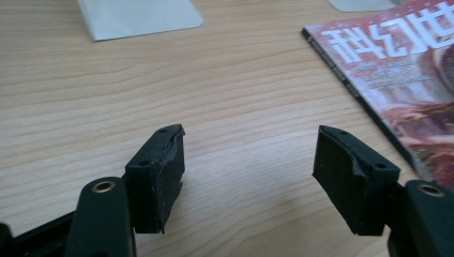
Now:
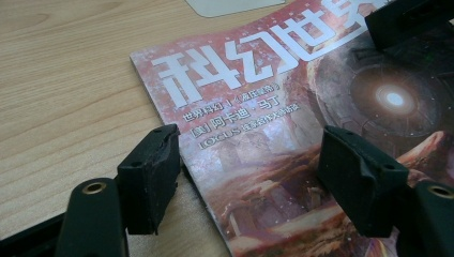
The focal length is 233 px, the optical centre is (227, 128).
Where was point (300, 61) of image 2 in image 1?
[429, 47]
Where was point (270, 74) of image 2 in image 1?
[406, 53]
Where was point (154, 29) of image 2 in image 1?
[308, 13]
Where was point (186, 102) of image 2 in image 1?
[353, 60]
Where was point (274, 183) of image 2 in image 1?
[423, 115]
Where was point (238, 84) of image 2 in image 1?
[384, 56]
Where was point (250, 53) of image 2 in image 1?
[389, 35]
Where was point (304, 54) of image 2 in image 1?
[433, 42]
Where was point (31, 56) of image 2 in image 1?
[235, 17]
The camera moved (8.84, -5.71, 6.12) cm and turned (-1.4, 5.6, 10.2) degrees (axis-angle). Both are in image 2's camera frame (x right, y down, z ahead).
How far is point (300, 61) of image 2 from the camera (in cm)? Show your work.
In image 1: (429, 47)
Lens distortion: small
Without the rotation = (429, 47) rotated by (1.4, -5.6, -10.2) degrees = (378, 16)
Shift in x = 378 − 300 = 78 px
Pixels from centre = 378 − 227 = 151 px
Depth = (focal length × move right − pixels from centre × move ahead) / shift = (233 × 8.84 − 151 × 6.12) / 78 = (2059.72 − 924.12) / 78 = 1135.6 / 78 = 14.6 cm
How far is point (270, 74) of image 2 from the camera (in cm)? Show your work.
In image 1: (406, 53)
Lens distortion: small
Without the rotation = (406, 53) rotated by (1.4, -5.6, -10.2) degrees = (359, 25)
Shift in x = 359 − 270 = 89 px
Pixels from centre = 359 − 227 = 132 px
Depth = (focal length × move right − pixels from centre × move ahead) / shift = (233 × 8.84 − 132 × 6.12) / 89 = (2059.72 − 807.84) / 89 = 1251.88 / 89 = 14.1 cm
